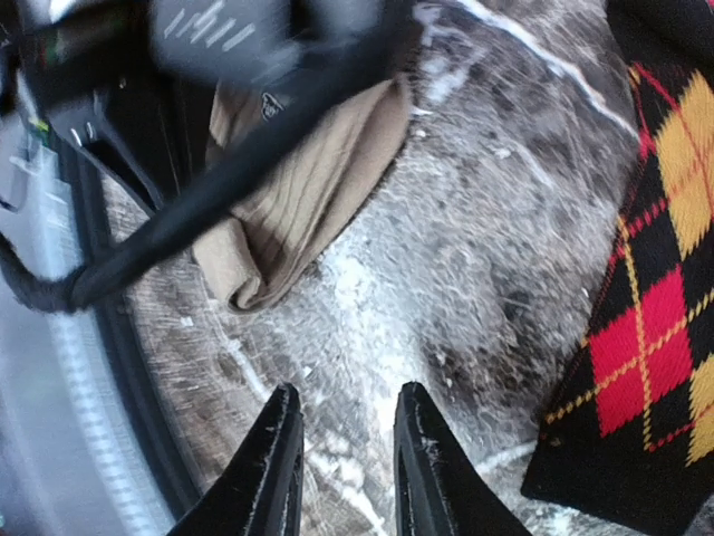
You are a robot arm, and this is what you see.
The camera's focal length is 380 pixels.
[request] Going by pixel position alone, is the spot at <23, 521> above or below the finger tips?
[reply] Below
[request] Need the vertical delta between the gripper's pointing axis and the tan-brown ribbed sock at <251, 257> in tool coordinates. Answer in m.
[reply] Up: 0.017 m
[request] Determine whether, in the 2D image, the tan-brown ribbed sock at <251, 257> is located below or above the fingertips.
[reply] Above
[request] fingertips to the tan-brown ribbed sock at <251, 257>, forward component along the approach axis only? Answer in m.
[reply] 0.095 m
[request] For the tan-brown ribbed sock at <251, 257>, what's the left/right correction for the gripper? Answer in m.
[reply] Left: 0.045 m
